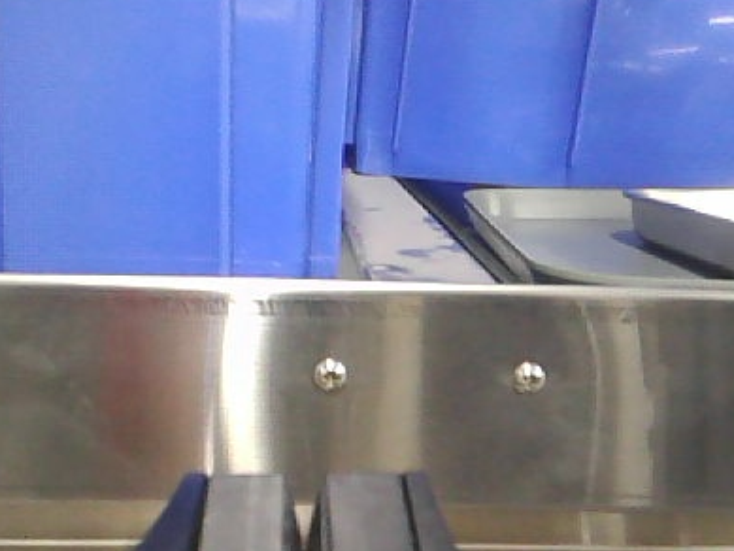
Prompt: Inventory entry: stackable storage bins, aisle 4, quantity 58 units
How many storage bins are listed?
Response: 58 units

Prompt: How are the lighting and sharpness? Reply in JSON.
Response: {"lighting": "bright, with reflections on the metal", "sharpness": "slightly soft and grainy"}

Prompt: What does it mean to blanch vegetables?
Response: Boil them briefly, then chill in ice water.

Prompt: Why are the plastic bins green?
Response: They're not green; they're blue.

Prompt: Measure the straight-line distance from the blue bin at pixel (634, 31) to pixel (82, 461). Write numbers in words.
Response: Forty centimetres

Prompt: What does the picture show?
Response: A gripper's dark fingertips point toward a shiny metal panel with two round-headed fasteners, with blue plastic bins and grey trays behind it.

